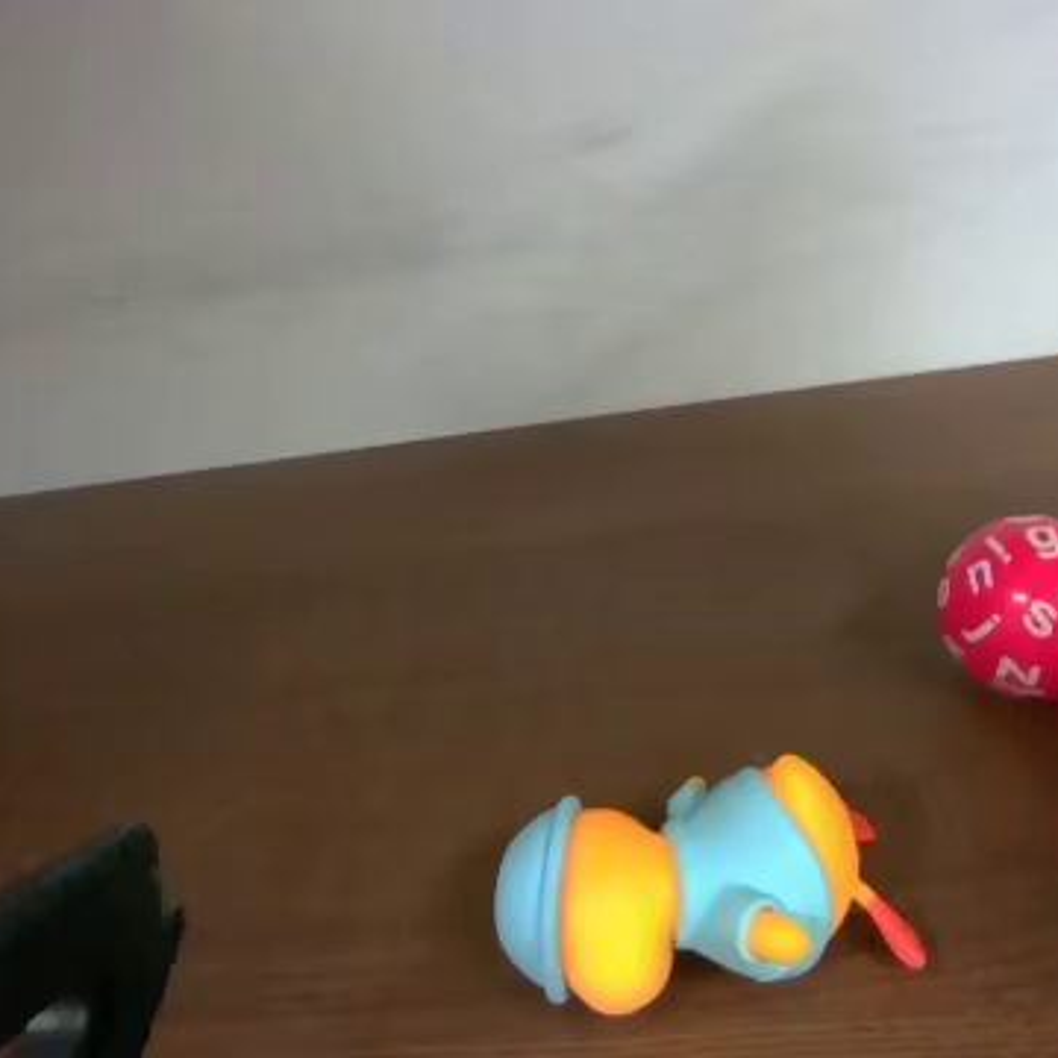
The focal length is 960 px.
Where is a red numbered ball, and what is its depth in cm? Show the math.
Location: (1033, 586)
Endpoints: (1034, 518), (1034, 695)
Size in pixels = 695 - 518 = 177 px
Real size ≈ 6.1 cm
Distance = focal length × real size / size in pixels = 960 × 6.1 / 177 = 33.1 cm
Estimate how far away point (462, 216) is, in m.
0.583
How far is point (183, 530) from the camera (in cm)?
58.7
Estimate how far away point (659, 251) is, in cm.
58.8
